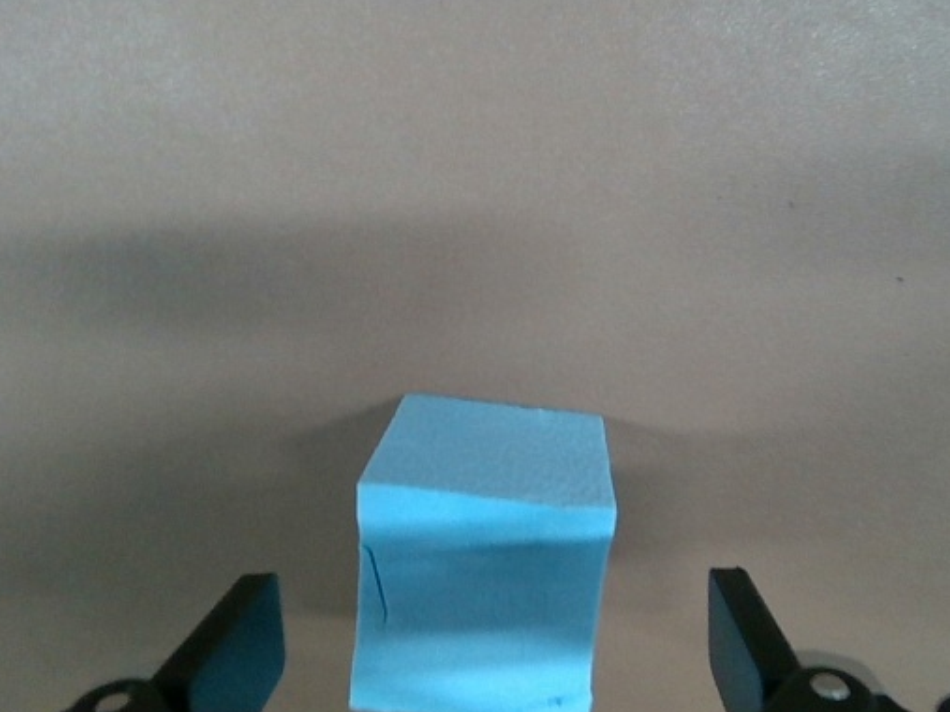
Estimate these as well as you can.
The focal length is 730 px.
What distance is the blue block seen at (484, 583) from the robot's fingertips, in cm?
0.3 cm
